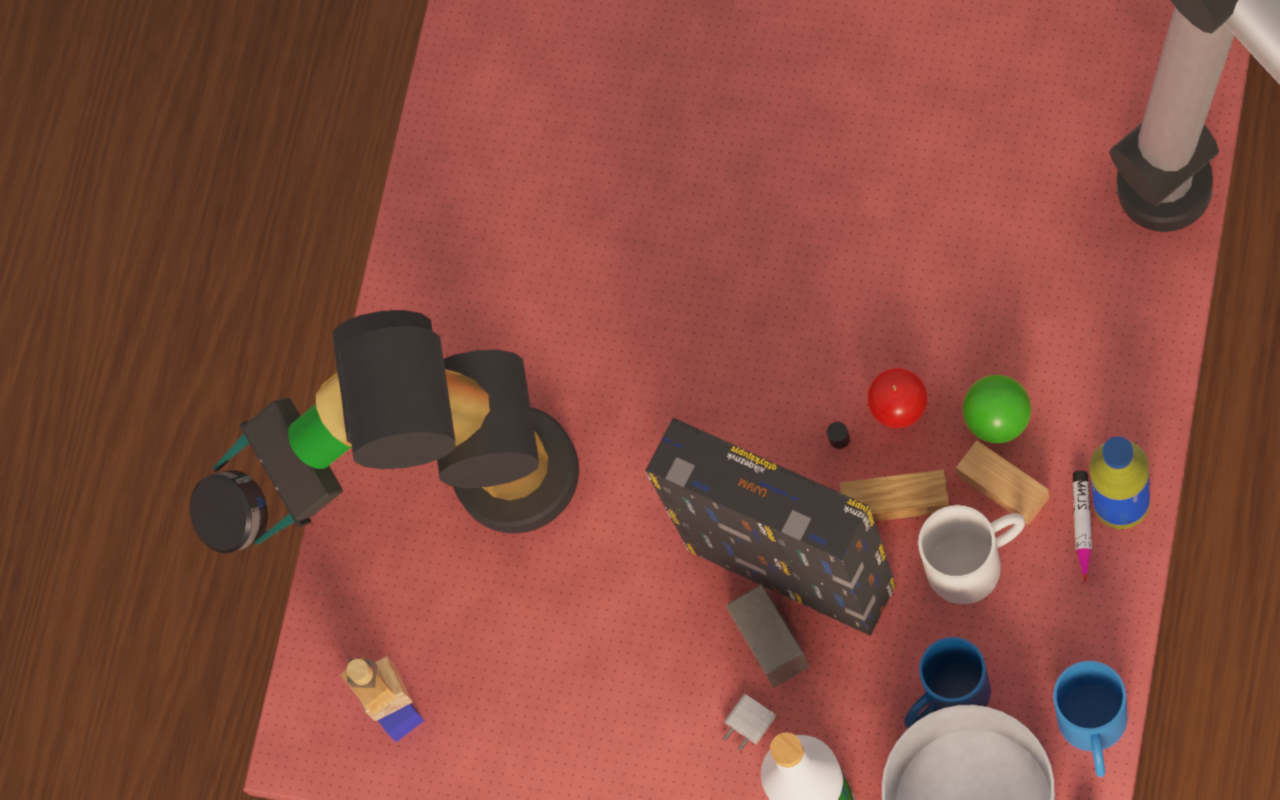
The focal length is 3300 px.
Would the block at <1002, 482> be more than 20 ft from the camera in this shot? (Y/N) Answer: N.
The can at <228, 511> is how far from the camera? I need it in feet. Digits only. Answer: 11.4
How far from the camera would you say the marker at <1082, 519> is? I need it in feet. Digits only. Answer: 11.2
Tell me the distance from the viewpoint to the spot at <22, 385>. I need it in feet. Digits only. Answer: 15.4
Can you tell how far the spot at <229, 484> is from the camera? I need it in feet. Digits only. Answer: 11.3
